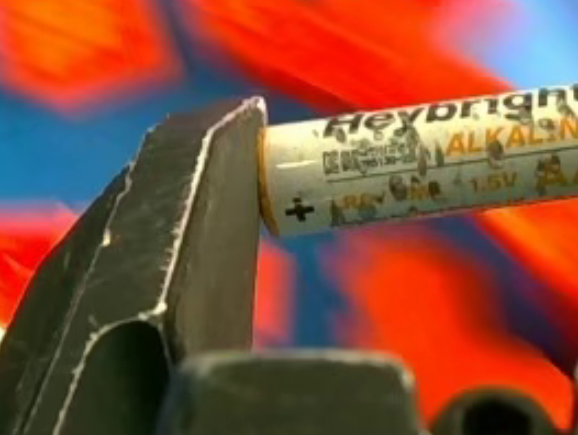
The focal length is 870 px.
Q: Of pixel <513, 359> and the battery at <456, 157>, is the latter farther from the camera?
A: no
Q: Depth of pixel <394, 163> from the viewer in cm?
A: 10.4 cm
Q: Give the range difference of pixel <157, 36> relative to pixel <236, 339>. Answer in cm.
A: 12.2 cm
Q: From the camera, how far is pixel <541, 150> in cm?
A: 9.9 cm
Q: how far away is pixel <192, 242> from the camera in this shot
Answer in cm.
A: 7.2 cm
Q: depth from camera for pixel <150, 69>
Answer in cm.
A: 20.7 cm
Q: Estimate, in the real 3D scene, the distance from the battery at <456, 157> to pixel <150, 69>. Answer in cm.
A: 12.0 cm
